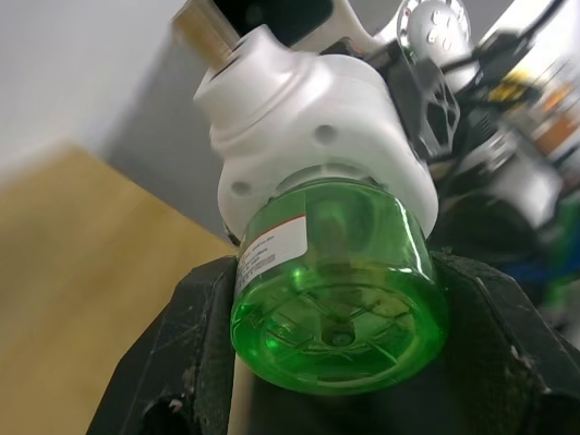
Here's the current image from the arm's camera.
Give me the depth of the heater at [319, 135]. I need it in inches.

Roughly 3.7 in from the viewpoint.

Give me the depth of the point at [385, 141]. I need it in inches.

Roughly 4.0 in from the viewpoint.

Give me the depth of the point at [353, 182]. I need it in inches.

Roughly 3.6 in from the viewpoint.

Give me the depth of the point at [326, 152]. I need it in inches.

Roughly 4.1 in from the viewpoint.

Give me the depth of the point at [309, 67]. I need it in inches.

Roughly 4.2 in from the viewpoint.

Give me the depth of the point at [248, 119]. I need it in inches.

Roughly 4.1 in from the viewpoint.

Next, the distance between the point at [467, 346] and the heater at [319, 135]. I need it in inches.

Just about 2.0 in.

